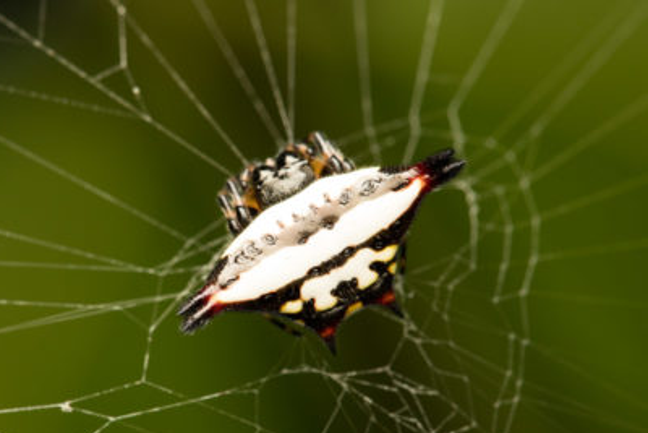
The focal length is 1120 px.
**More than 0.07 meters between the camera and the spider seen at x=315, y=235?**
nope

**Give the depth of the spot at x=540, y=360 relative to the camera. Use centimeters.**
From the lens, the spot at x=540, y=360 is about 4.8 centimeters away.

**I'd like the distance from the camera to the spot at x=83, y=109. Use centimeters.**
Looking through the camera, the spot at x=83, y=109 is about 4.7 centimeters away.

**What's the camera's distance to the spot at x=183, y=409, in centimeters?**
Along the camera's viewing axis, the spot at x=183, y=409 is 4.1 centimeters out.

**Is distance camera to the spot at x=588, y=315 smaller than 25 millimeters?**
nope

